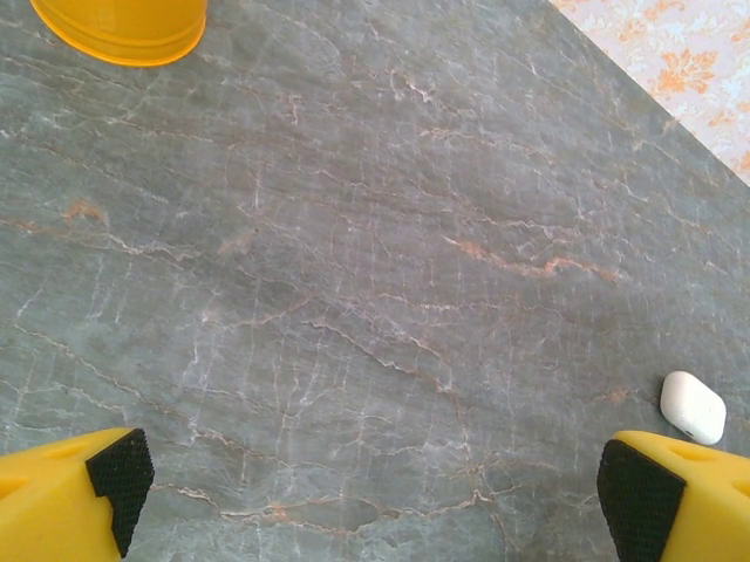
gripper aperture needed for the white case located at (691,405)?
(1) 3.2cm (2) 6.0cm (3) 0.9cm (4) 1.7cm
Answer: 2
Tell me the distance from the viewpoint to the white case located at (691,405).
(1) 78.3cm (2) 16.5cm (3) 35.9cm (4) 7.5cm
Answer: 3
